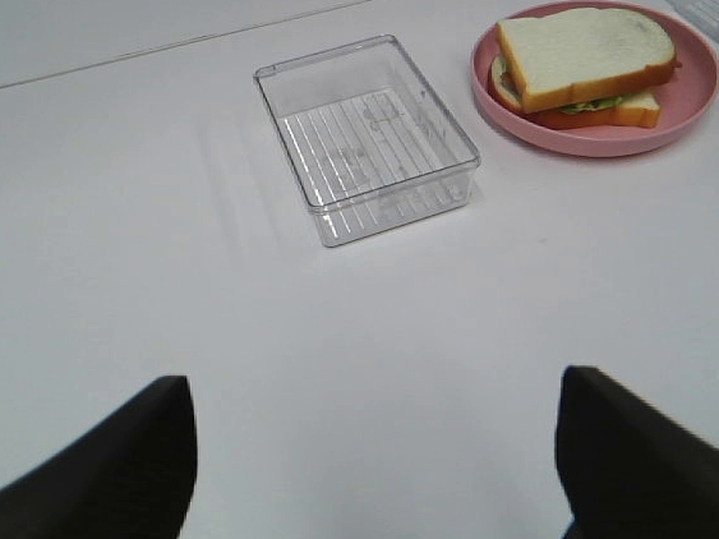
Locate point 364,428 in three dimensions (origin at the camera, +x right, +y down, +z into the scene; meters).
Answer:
(0.003, 0.096, 0.384)

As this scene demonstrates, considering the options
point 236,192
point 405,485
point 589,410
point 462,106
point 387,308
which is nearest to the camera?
point 589,410

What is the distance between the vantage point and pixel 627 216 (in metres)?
0.47

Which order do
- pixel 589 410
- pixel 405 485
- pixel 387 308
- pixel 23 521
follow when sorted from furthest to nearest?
pixel 387 308, pixel 405 485, pixel 589 410, pixel 23 521

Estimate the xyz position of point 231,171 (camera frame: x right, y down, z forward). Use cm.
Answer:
(-11.0, -8.4, 54.3)

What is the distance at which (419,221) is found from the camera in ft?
1.60

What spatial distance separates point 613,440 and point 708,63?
54.9 centimetres

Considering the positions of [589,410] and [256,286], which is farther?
[256,286]

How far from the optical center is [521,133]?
52.0cm

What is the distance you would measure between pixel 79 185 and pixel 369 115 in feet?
0.85

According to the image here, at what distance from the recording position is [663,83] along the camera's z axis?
510mm

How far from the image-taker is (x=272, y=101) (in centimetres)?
57.2

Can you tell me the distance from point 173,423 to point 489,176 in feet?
1.44

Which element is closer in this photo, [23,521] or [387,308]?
[23,521]

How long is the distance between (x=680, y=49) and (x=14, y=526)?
63.3 centimetres

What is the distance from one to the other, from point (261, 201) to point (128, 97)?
0.701 ft

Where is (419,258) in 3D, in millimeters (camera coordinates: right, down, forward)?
(44, -8, 464)

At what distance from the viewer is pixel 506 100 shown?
1.758ft

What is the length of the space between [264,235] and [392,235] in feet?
0.33

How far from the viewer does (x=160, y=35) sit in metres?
0.69

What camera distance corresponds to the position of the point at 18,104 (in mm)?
632

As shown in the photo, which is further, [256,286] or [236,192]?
[236,192]

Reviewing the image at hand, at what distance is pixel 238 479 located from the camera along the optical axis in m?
0.37
